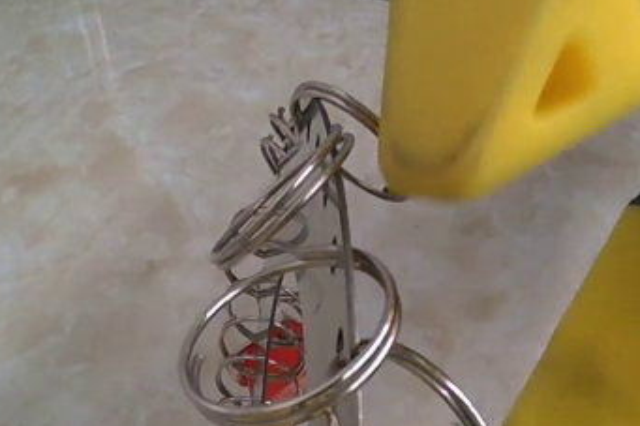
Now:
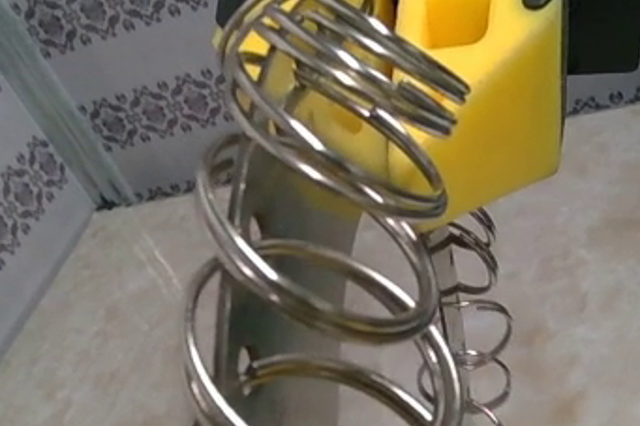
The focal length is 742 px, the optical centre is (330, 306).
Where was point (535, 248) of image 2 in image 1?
hidden
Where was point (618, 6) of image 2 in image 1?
moved
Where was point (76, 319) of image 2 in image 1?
out of view
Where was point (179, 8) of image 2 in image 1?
out of view
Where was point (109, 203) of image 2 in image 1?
out of view
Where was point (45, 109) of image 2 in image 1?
out of view
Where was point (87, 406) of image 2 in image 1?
out of view
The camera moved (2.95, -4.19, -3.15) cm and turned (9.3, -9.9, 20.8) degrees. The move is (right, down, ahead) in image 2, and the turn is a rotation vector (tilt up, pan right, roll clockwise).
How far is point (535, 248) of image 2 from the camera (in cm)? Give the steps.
Same point in image 1: hidden, so can't triangulate
Depth by eye: about 58.1 cm
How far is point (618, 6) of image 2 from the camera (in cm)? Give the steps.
Same point in image 1: it moved, so can't triangulate
Depth by eye: about 16.2 cm
